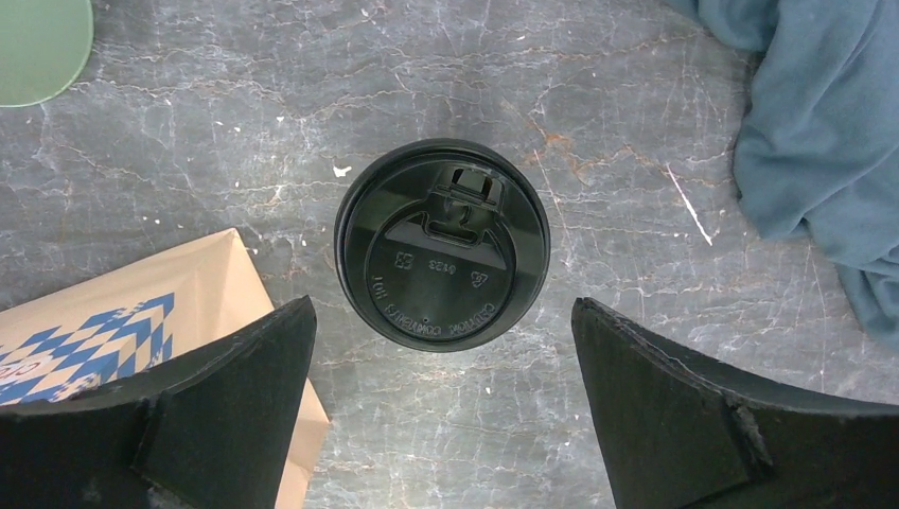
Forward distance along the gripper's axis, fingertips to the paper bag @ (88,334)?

~0.5 cm

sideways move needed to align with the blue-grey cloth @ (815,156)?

21.8 cm to the right

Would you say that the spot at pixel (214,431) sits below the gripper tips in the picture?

Yes

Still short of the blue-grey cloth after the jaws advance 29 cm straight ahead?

No

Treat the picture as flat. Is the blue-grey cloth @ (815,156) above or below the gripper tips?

Above

